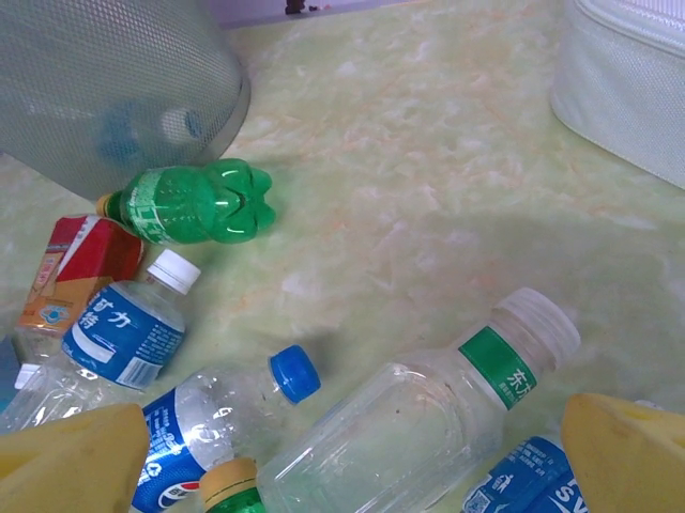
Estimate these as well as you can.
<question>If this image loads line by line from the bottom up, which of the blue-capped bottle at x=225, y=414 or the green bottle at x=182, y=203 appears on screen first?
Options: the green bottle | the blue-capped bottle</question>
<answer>the blue-capped bottle</answer>
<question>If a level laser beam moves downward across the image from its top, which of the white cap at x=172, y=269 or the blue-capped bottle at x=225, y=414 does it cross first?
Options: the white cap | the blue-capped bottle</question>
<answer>the white cap</answer>
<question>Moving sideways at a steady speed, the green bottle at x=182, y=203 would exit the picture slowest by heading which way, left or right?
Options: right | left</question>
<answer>right</answer>
